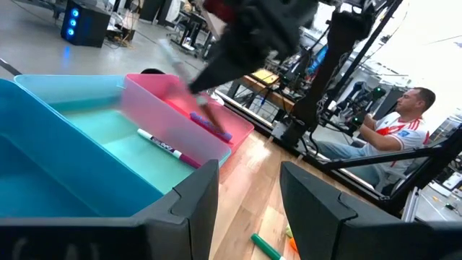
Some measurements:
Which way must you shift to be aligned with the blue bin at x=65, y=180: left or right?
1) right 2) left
2
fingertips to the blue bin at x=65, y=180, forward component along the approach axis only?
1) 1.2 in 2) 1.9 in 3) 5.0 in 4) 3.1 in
3
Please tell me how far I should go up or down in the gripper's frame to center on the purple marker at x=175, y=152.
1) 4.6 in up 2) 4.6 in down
2
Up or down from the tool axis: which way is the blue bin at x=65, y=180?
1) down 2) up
1
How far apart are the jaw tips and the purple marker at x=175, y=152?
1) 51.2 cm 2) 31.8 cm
2
